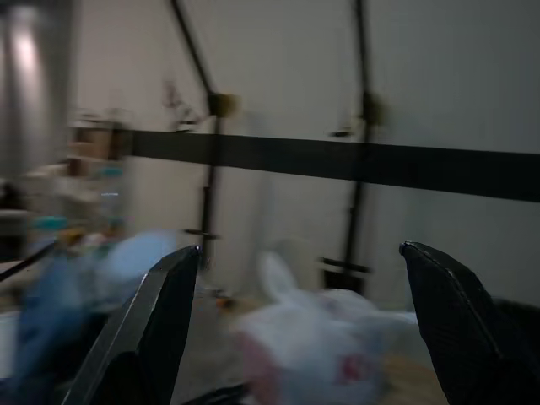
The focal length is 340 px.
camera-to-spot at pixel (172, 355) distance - 8.1cm
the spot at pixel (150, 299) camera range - 7.7cm
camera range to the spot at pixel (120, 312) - 7.2cm
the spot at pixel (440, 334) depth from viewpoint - 8.5cm
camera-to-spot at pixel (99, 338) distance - 6.7cm
